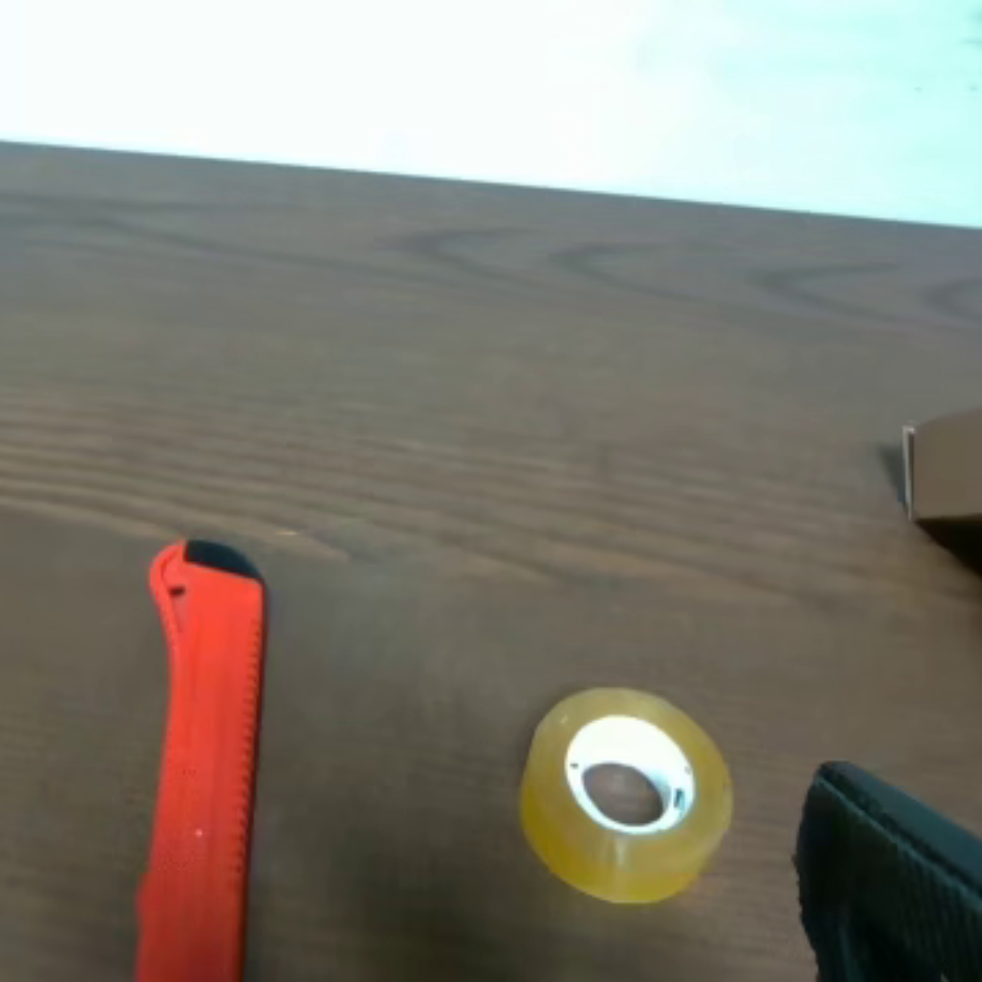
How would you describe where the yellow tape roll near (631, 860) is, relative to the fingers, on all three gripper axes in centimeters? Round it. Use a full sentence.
Expressed in the hand's own frame, the displacement to the yellow tape roll near (631, 860) is 6cm right, 11cm down and 9cm forward.
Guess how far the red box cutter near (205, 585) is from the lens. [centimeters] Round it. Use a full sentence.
From the viewpoint of this photo, the red box cutter near (205, 585) is 28cm away.
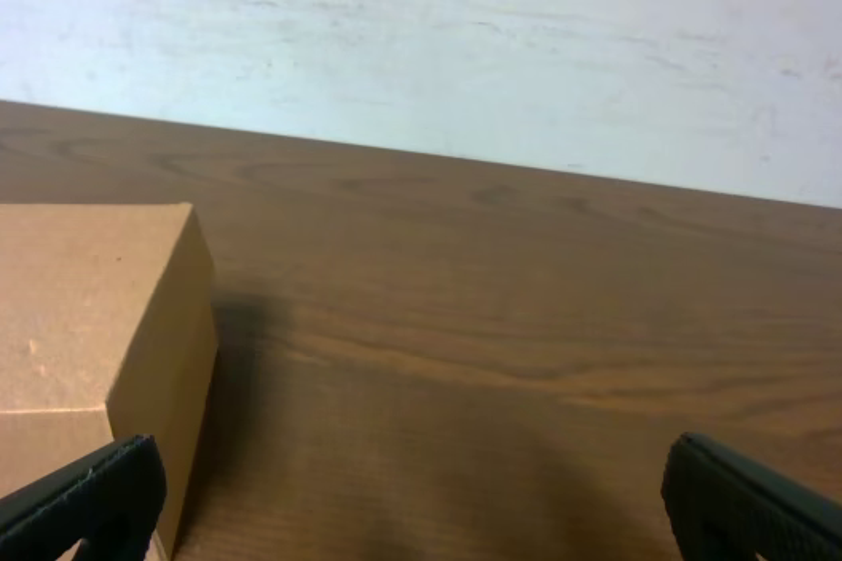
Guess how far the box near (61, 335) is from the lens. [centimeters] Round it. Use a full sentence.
From the viewpoint of this photo, the box near (61, 335) is 18cm away.
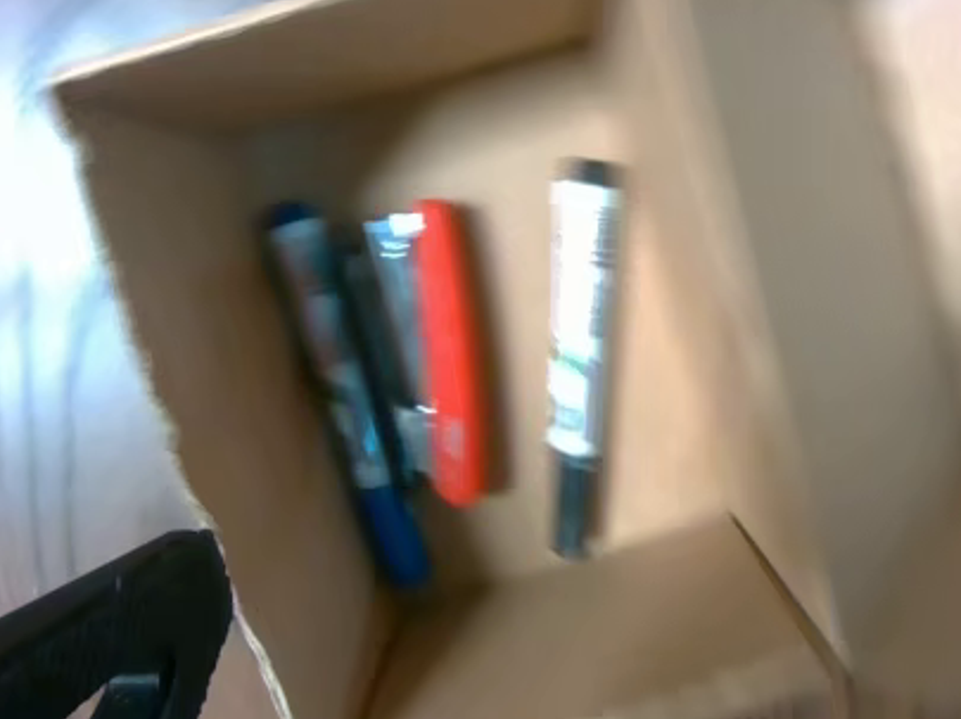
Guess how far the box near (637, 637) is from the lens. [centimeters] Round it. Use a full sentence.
From the viewpoint of this photo, the box near (637, 637) is 23cm away.
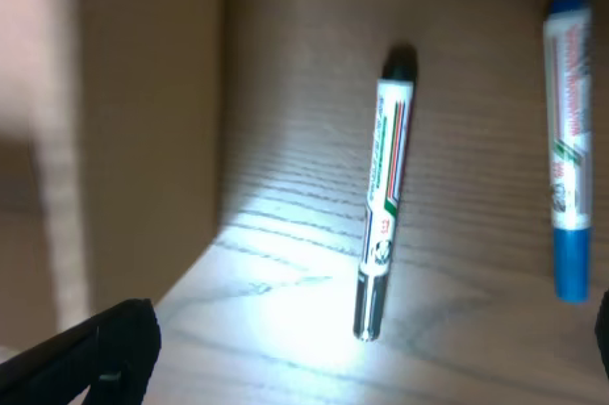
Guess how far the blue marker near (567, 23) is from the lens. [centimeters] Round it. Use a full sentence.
From the viewpoint of this photo, the blue marker near (567, 23) is 17cm away.
